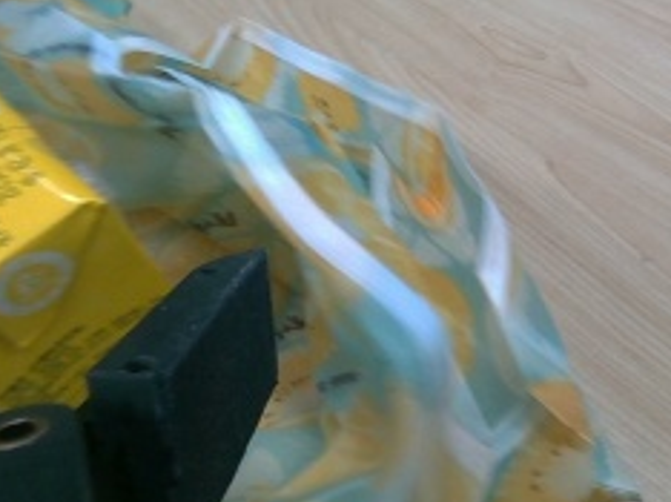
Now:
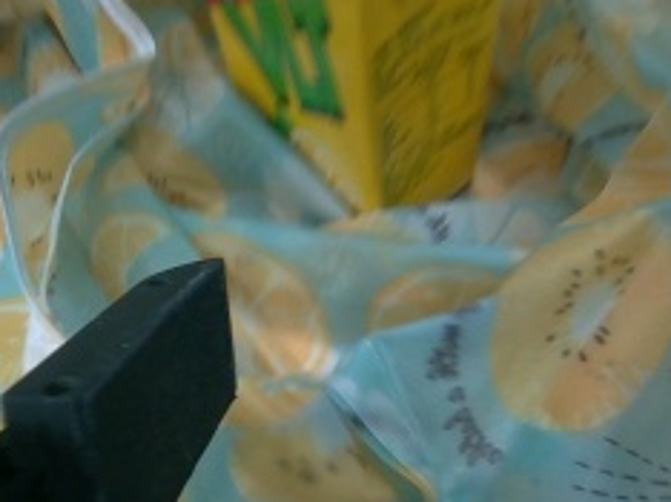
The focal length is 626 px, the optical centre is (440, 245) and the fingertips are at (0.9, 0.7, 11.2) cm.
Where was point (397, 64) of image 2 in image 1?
[48, 385]
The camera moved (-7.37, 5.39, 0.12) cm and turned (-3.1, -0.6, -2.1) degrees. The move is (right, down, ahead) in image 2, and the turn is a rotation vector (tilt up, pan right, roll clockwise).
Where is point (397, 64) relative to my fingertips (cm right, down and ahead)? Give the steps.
Same point in image 1: (48, 385)
Lens distortion: small
With the camera's turn undone = (48, 385) rotated by (3.1, 0.6, 2.1) degrees = (57, 335)
Disparity in x = 57 - 397 = -340 px
Pixels from centre = 57 - 440 = -383 px
Depth = (focal length * move right - pixels from centre * move ahead) / disparity = (626 * (-7.37) - (-383) * 0.12) / (-340) = (-4613.62 - (-45.96)) / (-340) = -4567.66 / (-340) = 13.4 cm
Right of the camera = (x - centre x) * depth / focal length = (397 - 440) * 13.4 / 626 = -0.9 cm
Down from the camera = (y - centre y) * depth / focal length = (64 - 245) * 13.4 / 626 = -3.9 cm
From the fingertips = (right, down, depth) - fingertips = (-0.9, -3.9, 13.4) - (0.9, 0.7, 11.2) = (-1.8, -4.6, 2.2) cm
Between the fingers? no
